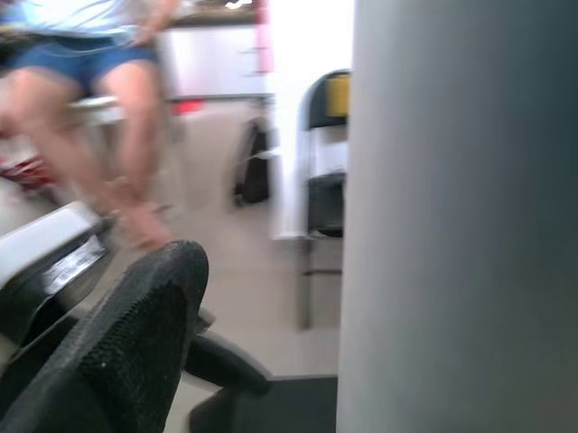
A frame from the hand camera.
Tell me how far it is between point (144, 411) and point (33, 80). Give it in cm. Just the number.
129.4
So how far away from us is point (172, 296) in this picture? Give it in cm. Just the number.
7.7
what is distance of point (123, 316) to the camera
Give it in cm. Just the number.
6.5
